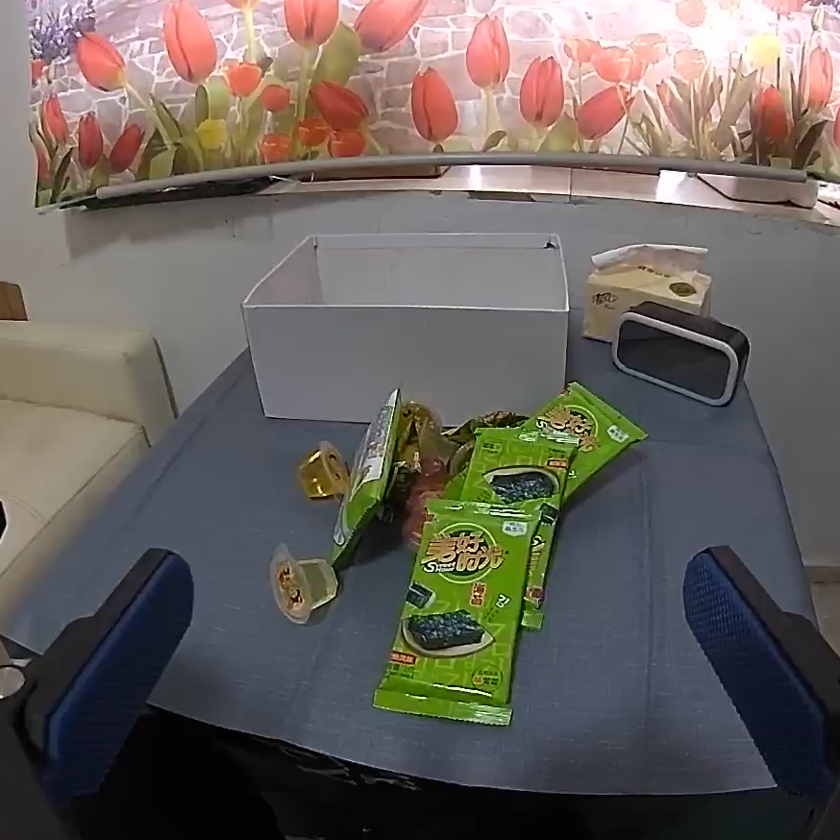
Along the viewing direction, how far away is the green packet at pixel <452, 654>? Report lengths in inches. 13 inches
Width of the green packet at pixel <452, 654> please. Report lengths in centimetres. 7 centimetres
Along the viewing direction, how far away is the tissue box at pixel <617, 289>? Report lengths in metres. 0.63 metres
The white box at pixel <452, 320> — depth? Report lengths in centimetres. 49 centimetres
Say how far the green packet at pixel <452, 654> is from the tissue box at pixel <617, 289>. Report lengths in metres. 0.45 metres
